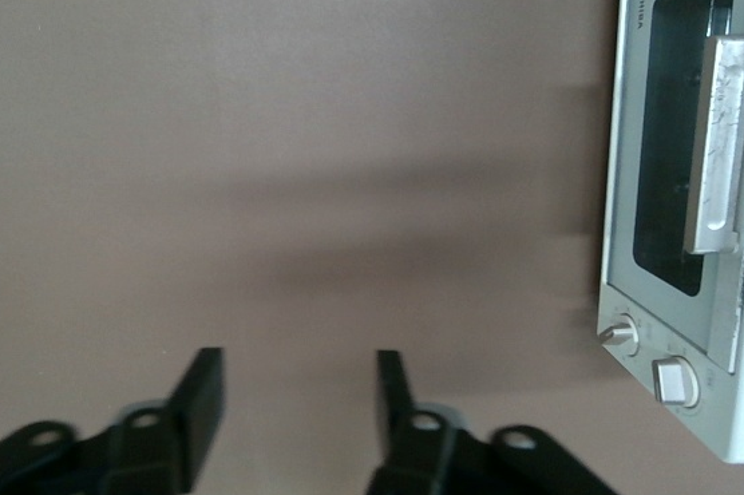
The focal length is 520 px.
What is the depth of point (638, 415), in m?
0.561
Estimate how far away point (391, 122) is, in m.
0.494
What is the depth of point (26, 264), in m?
0.514
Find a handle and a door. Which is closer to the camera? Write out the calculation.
Handle: at (724, 141), depth ≈ 31.1 cm
Door: at (675, 195), depth ≈ 39.1 cm
Compare the depths: 31.1 < 39.1
Answer: handle
